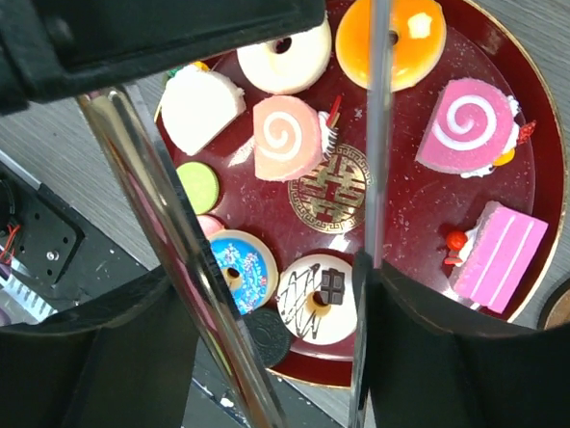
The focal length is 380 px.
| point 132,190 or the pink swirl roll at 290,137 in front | point 132,190 |
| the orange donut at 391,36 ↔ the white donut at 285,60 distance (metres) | 0.072 |
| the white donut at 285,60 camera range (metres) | 0.260 |
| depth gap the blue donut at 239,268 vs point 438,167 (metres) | 0.042 |
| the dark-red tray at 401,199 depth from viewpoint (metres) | 0.278 |
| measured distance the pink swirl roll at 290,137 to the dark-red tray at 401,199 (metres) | 0.094 |
